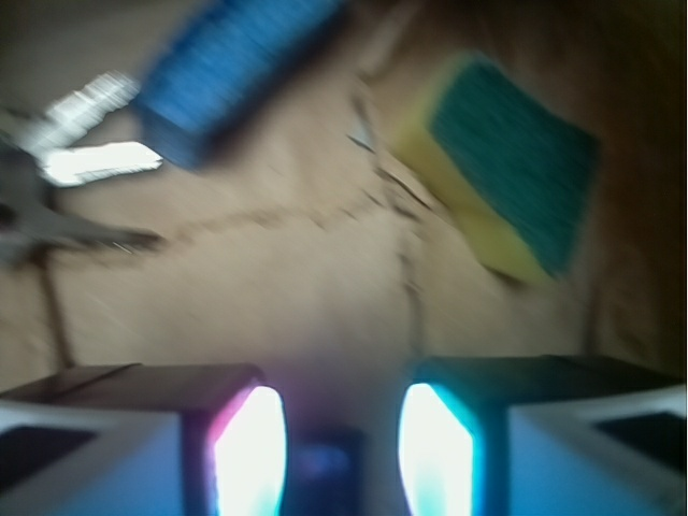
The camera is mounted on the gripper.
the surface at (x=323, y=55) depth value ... 11.5 cm.
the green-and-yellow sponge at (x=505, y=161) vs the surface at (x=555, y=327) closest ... The green-and-yellow sponge at (x=505, y=161).
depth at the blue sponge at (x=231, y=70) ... 8.4 cm.
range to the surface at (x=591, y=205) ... 11.4 cm.
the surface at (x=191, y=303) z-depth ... 10.3 cm.
